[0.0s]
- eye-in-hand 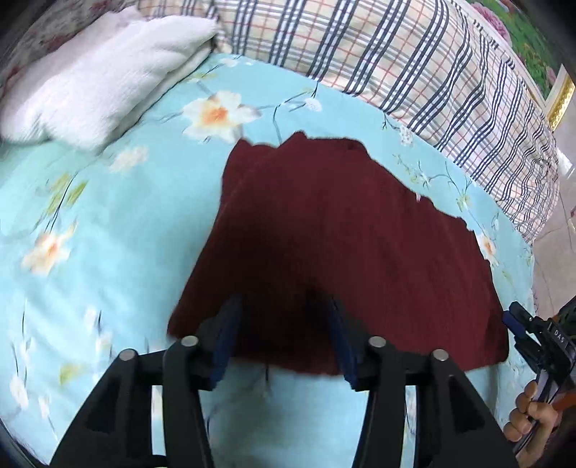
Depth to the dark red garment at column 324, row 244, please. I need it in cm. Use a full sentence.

The distance from the camera to the dark red garment at column 324, row 244 is 17.2 centimeters.

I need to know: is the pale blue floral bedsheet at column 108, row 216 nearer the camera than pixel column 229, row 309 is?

No.

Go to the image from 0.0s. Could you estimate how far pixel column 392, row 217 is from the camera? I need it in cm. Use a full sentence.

From the lens, pixel column 392, row 217 is about 21.2 centimeters away.

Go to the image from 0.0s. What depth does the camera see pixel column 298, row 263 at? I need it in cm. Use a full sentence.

The z-distance from the camera to pixel column 298, row 263 is 16.1 centimeters.

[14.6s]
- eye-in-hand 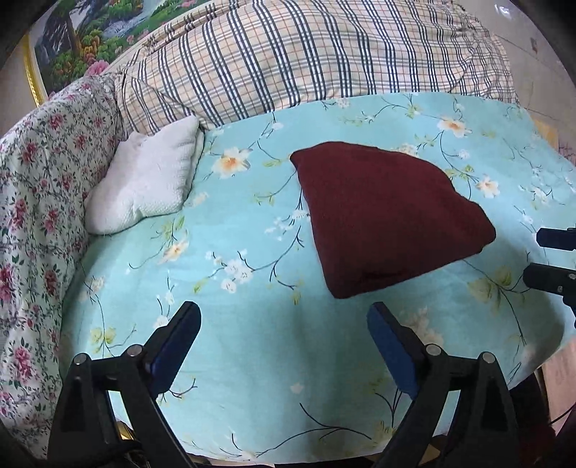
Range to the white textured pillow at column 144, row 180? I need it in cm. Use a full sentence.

The white textured pillow at column 144, row 180 lies at roughly 42.7 centimeters from the camera.

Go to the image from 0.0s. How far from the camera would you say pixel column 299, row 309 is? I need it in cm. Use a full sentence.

The estimated depth of pixel column 299, row 309 from the camera is 14.8 centimeters.

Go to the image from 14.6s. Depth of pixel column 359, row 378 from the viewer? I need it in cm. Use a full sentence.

The z-distance from the camera to pixel column 359, row 378 is 17.5 centimeters.

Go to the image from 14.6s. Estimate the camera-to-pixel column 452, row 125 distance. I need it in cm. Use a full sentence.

Along the camera's viewing axis, pixel column 452, row 125 is 39.5 centimeters out.

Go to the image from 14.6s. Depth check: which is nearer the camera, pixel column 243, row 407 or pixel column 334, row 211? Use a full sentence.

Weighing pixel column 243, row 407 against pixel column 334, row 211 for camera distance, the nearer is pixel column 243, row 407.

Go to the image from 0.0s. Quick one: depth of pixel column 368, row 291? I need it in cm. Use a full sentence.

In camera coordinates, pixel column 368, row 291 has a depth of 16.9 centimeters.

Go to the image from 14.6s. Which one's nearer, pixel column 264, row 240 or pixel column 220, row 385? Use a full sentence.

Weighing pixel column 264, row 240 against pixel column 220, row 385 for camera distance, the nearer is pixel column 220, row 385.

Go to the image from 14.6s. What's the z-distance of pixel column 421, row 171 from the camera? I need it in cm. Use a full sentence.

Pixel column 421, row 171 has a depth from the camera of 27.6 centimeters.

